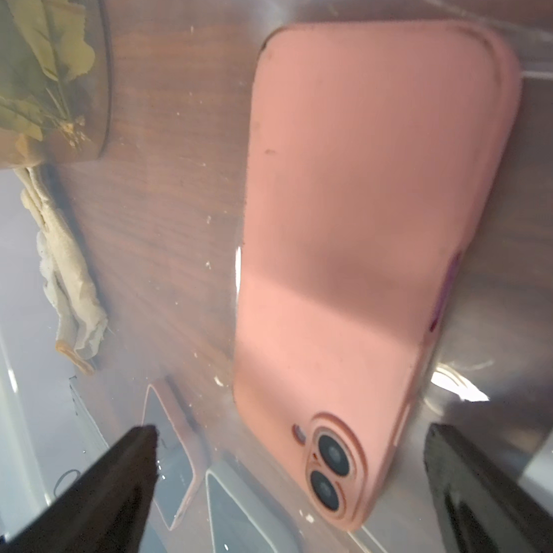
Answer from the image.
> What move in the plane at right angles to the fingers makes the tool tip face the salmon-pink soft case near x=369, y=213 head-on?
2.5 centimetres right, 5.7 centimetres up
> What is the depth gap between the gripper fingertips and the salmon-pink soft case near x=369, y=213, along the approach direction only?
2.2 centimetres
